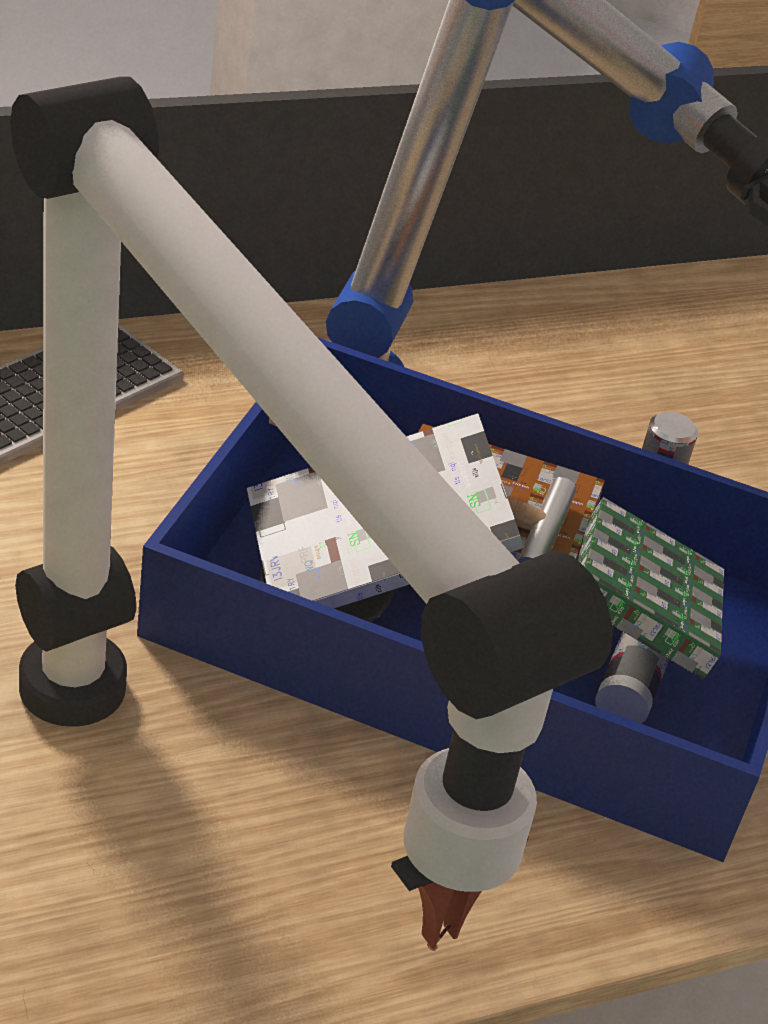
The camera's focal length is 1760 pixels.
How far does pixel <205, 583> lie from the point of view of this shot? Maybe 165 cm.
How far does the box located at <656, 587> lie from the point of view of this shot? Maybe 165 cm.
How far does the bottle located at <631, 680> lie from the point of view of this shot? Maybe 170 cm.
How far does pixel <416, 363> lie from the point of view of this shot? Maybe 214 cm.
